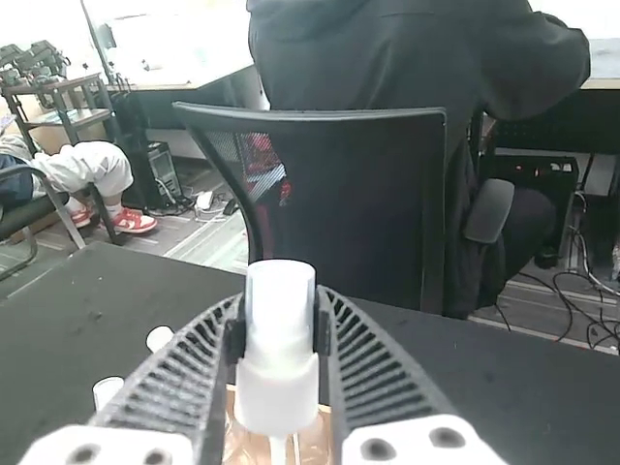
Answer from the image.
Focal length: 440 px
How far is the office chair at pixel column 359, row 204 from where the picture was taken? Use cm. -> 67.1 centimeters.
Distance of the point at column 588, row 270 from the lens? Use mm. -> It's 1516 millimeters away.
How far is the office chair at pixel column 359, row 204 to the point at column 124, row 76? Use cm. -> Roughly 200.2 centimeters.
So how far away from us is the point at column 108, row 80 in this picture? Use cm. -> About 219.2 centimeters from the camera.
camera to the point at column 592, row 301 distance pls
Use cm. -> 140.1 centimeters or so.
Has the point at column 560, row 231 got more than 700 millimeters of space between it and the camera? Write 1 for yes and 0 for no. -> 1
